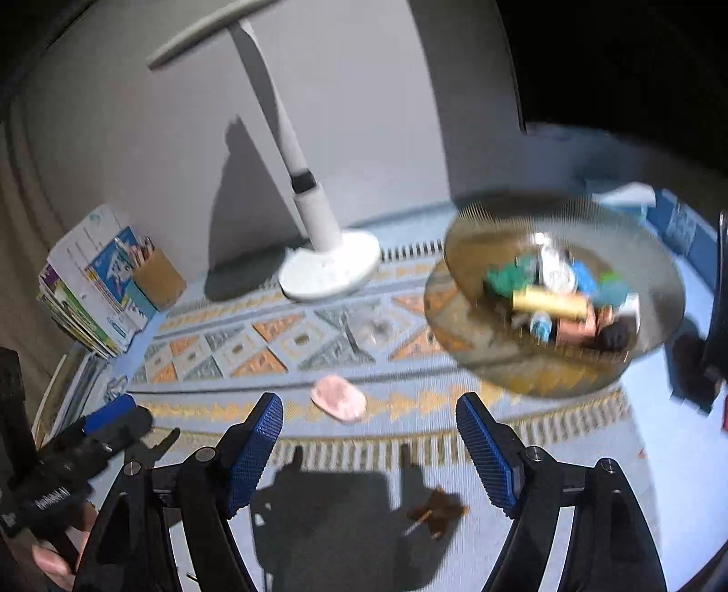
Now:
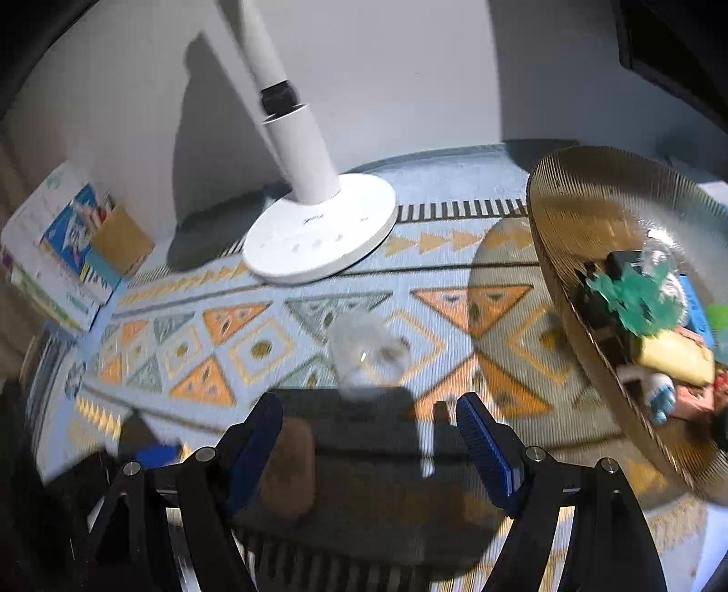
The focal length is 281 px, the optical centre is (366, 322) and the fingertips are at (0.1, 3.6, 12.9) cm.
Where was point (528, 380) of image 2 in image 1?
[460, 334]
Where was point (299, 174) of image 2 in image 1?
[316, 231]
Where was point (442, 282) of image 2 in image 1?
[409, 291]
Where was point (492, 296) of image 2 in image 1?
[438, 296]
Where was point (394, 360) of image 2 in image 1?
[384, 332]
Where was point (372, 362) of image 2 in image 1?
[372, 335]
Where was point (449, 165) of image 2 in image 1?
[413, 221]
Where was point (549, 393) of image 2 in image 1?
[473, 339]
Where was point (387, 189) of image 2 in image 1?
[374, 239]
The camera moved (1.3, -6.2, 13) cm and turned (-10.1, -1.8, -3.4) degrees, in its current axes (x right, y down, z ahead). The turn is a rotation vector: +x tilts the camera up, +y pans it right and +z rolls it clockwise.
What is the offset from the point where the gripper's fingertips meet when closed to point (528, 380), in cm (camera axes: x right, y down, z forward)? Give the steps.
In image 1: (460, 334)
Lens distortion: too large to triangulate
Depth ≈ 13.5 cm
Right of the camera ≈ 9.0 cm
Down from the camera ≈ 3.2 cm
From the fingertips = (right, down, depth) − fingertips = (9.0, 3.2, 13.5) − (0.1, 3.6, 12.9) = (8.9, -0.4, 0.6) cm
If I closed now, would that point be between the fingertips? no
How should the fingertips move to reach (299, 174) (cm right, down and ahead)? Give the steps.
In image 1: (316, 231)
Lens distortion: too large to triangulate
Depth ≈ 23.5 cm
Right of the camera ≈ -6.4 cm
Down from the camera ≈ -14.1 cm
From the fingertips = (right, down, depth) − fingertips = (-6.4, -14.1, 23.5) − (0.1, 3.6, 12.9) = (-6.5, -17.7, 10.6) cm
If I closed now, would that point be between the fingertips? no
